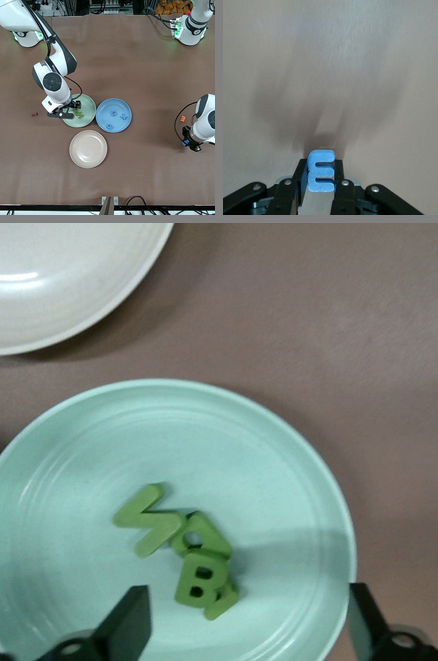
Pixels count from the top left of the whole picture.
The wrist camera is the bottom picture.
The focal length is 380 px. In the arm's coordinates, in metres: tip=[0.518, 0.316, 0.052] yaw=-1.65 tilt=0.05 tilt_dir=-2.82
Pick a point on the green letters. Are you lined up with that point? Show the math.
Green letters: pixel (183, 555)
Where the gripper would land: (253, 545)
Error right in the image ≈ -0.038 m
Error up in the image ≈ -0.002 m
Image right, in the arm's axes = (cos(yaw), sin(yaw)) = (cos(-1.65), sin(-1.65)) = (-0.079, -0.997)
Image up, in the arm's axes = (-sin(yaw), cos(yaw)) = (0.997, -0.079)
Move = error right · image right + error up · image up = -0.038 · (-0.079, -0.997) + (-0.002) · (0.997, -0.079) = (0.001, 0.038) m
Target = tip + move = (0.518, 0.316) + (0.001, 0.038) = (0.519, 0.354) m
Length of the move = √(0.001² + 0.038²) = 0.038 m
Lined up (within 0.02 m)? 0.038 ≥ 0.02, so no
